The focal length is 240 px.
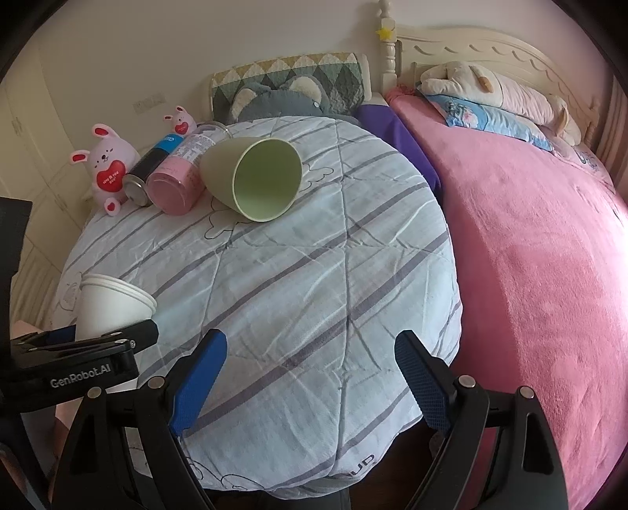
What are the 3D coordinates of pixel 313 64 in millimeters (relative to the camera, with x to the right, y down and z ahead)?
(14, -860, 748)

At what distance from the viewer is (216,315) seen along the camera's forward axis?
0.173 metres

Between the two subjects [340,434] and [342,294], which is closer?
[340,434]

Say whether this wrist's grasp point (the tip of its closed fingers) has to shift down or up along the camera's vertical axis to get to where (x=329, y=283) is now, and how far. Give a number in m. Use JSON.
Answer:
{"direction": "up", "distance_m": 0.026}

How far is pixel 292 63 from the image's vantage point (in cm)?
75.9

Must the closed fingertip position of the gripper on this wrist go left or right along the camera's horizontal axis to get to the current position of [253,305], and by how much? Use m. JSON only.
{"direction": "left", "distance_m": 0.043}

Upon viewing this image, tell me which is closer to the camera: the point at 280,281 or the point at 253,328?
the point at 253,328

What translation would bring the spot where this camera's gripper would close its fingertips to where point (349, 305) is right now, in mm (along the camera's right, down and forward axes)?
(26, -11, 36)

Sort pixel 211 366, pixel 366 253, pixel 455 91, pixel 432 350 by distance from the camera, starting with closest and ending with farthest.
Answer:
1. pixel 211 366
2. pixel 432 350
3. pixel 366 253
4. pixel 455 91

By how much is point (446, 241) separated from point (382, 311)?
0.339 feet

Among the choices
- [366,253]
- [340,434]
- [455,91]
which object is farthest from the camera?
[455,91]

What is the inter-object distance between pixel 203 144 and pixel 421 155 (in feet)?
1.757

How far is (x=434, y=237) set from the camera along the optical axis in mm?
197

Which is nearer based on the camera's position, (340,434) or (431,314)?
(340,434)

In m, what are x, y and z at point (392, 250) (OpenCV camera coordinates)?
(0.067, -0.015, 0.190)

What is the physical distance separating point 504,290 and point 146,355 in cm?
49.7

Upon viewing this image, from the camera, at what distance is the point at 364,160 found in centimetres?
27.5

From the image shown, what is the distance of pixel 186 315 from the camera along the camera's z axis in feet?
0.579

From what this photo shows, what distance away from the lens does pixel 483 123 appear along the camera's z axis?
63.2 cm

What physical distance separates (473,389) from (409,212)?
0.597 ft

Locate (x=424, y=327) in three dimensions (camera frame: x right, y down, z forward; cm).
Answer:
(8.3, 4.3, 15.7)

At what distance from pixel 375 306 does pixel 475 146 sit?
2.475 feet

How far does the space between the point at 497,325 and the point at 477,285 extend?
0.313 feet

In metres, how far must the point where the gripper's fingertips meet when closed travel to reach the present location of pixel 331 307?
0.040

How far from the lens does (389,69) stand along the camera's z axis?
792 millimetres

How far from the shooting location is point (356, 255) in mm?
190

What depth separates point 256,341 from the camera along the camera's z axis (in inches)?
6.18
